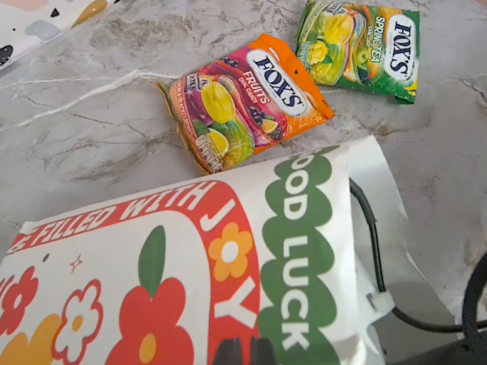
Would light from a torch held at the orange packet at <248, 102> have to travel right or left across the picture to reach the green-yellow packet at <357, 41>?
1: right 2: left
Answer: 1
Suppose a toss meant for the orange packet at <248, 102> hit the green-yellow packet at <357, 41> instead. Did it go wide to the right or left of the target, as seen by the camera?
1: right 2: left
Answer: 1
